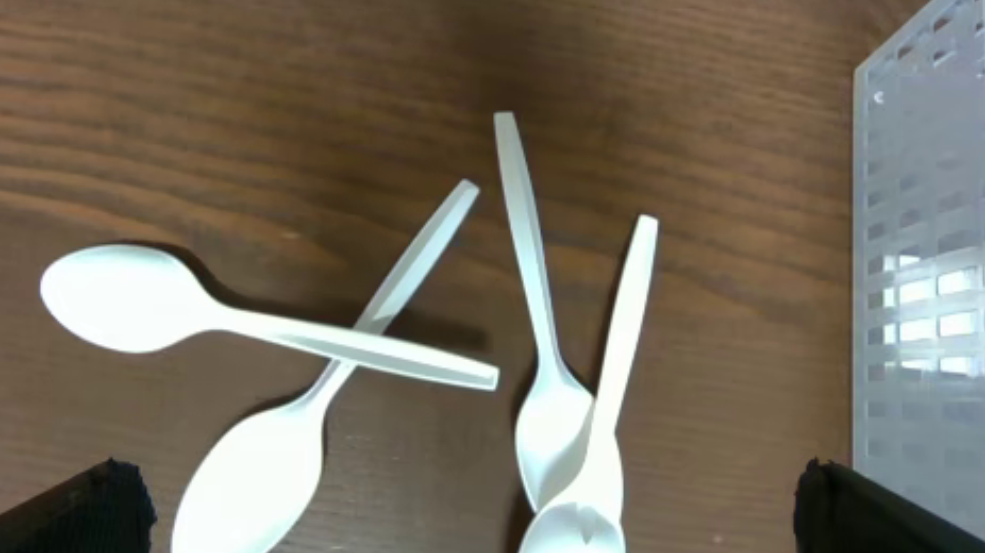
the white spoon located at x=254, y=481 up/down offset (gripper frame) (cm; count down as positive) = 10
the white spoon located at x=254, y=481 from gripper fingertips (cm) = 16
